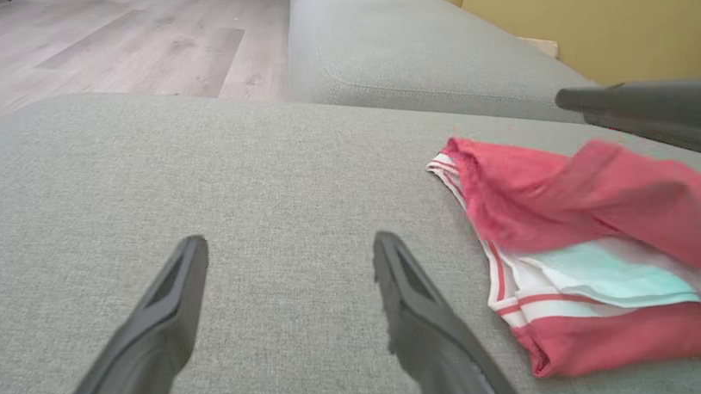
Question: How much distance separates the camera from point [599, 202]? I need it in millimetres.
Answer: Its depth is about 256 millimetres.

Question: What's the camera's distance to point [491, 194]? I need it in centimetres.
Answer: I'd say 28.3 centimetres.

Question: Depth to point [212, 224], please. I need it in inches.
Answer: I'd say 10.3 inches.

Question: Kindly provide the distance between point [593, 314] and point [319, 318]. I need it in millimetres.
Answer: Looks like 139 millimetres.

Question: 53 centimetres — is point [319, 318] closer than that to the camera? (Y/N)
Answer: Y.

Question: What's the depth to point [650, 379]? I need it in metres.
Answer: Its depth is about 0.229 metres.

